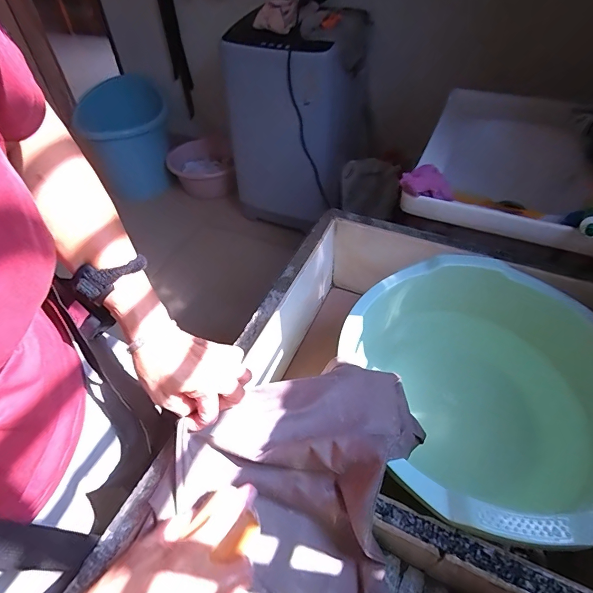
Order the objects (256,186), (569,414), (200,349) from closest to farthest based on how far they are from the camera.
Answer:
(200,349), (569,414), (256,186)

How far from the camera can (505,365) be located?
706 mm

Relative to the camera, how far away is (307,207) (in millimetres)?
1602

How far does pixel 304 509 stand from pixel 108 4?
7.831 ft

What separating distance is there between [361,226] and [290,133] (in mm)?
849

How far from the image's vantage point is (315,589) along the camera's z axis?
40.3 cm

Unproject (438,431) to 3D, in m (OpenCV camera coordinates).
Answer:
(0.295, 0.279, 0.790)

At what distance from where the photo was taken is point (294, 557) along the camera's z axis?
41.2 centimetres

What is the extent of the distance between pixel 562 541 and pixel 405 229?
52.0cm

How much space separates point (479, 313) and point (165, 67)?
193.6cm

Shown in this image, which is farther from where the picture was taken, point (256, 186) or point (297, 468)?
point (256, 186)

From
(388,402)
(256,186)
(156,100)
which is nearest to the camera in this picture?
(388,402)

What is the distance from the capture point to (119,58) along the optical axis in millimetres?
2053

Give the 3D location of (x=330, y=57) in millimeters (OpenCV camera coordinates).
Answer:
(108, -768, 1229)

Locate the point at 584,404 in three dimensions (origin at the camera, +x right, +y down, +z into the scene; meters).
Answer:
(0.474, 0.178, 0.628)

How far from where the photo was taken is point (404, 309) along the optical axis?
0.737 m

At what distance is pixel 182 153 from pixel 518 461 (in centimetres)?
198.5

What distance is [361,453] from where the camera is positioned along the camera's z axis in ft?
1.289

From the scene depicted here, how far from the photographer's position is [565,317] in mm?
598

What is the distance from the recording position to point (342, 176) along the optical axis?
1.648 m

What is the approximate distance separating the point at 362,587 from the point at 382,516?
0.272ft

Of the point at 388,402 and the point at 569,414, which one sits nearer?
the point at 388,402

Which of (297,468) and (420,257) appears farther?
(420,257)
